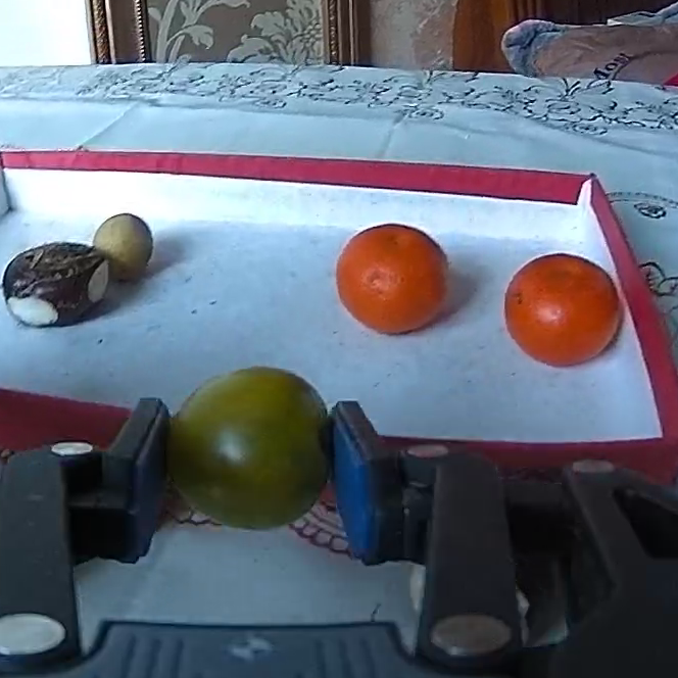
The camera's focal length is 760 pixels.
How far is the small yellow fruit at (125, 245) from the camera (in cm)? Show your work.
True size ≈ 2.9 cm
Edge pixels: (108, 218), (144, 274)
Size in the image = √((144 − 108)² + (274 − 218)²) = 67 px
Depth = focal length × true size / size in the image = 760 × 2.9 / 67 = 32.9 cm
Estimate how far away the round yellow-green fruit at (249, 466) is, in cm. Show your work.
True size ≈ 2.8 cm
Edge pixels: (245, 369), (252, 529)
Size in the image = √((252 − 245)² + (529 − 369)²) = 160 px
Depth = focal length × true size / size in the image = 760 × 2.8 / 160 = 13.3 cm
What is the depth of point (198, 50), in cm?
105.8
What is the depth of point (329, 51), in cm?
114.4
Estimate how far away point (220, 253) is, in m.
0.35
